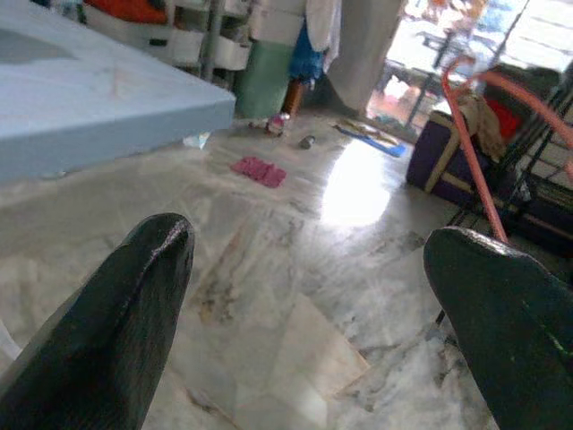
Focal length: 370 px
1. Distance of the spot at pixel (13,133) from the lens? Answer in a sentence.
The depth at the spot at pixel (13,133) is 26.6 cm.
2. What is the depth value of the spot at pixel (393,317)? Answer in a sentence.
Seen from the camera, the spot at pixel (393,317) lies at a depth of 127.0 cm.
3. Measure how far the spot at pixel (211,88) and the spot at pixel (345,273) are from each other. Answer in a sentence.
The spot at pixel (211,88) and the spot at pixel (345,273) are 102.2 cm apart.
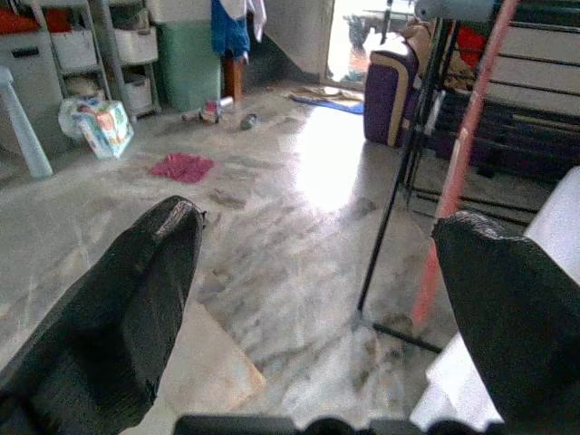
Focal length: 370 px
4. Distance of the spot at pixel (481,348) from the lens? Answer in a sentence.
The depth at the spot at pixel (481,348) is 8.2 cm.
5. What is the depth value of the spot at pixel (287,316)? Answer in a sentence.
Seen from the camera, the spot at pixel (287,316) lies at a depth of 103.1 cm.
6. Measure how far the spot at pixel (364,314) and the spot at pixel (569,302) are from each other. Answer in a sentence.
The spot at pixel (364,314) and the spot at pixel (569,302) are 104.3 cm apart.
